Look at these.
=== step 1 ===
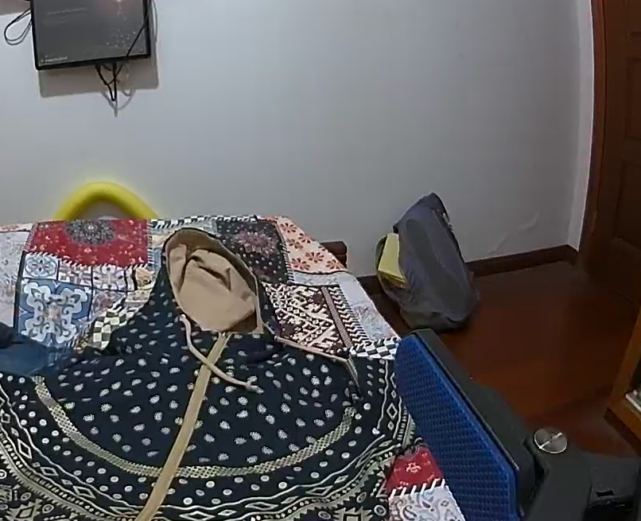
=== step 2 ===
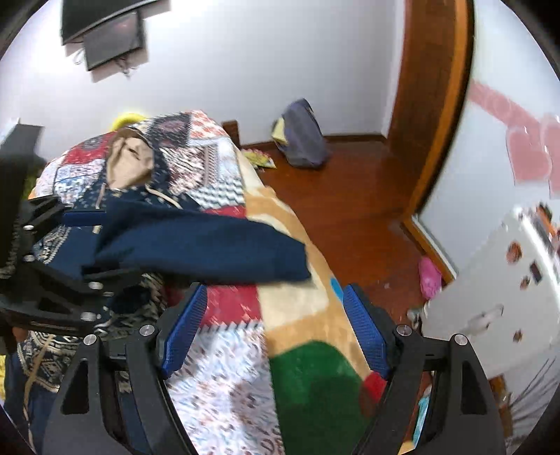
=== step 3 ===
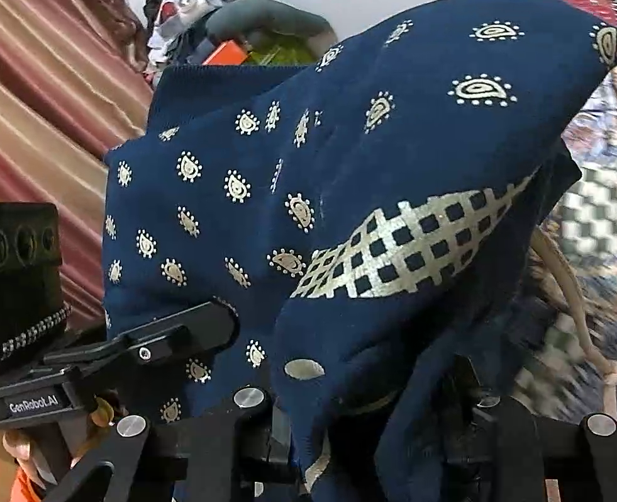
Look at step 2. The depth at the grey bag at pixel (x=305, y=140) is 4 ft.
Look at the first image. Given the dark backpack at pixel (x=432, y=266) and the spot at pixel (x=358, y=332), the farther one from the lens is the dark backpack at pixel (x=432, y=266).
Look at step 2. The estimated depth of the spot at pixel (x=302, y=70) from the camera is 4 ft.
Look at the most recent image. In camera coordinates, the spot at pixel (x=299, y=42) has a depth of 5 ft.
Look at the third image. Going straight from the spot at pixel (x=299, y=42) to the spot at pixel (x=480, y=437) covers 5 ft.
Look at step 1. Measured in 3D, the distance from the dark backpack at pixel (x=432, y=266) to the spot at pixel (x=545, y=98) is 3 ft.
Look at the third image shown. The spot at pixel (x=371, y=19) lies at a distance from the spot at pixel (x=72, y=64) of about 4 ft.
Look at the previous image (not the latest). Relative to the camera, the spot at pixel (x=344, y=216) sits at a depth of 4 ft.
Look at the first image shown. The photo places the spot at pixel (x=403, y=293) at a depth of 6 ft.
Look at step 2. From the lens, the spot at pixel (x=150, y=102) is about 3 ft away.
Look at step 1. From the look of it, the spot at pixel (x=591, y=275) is 7 ft from the camera.
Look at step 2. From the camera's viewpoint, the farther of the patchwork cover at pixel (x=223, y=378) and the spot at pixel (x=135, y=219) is the spot at pixel (x=135, y=219).
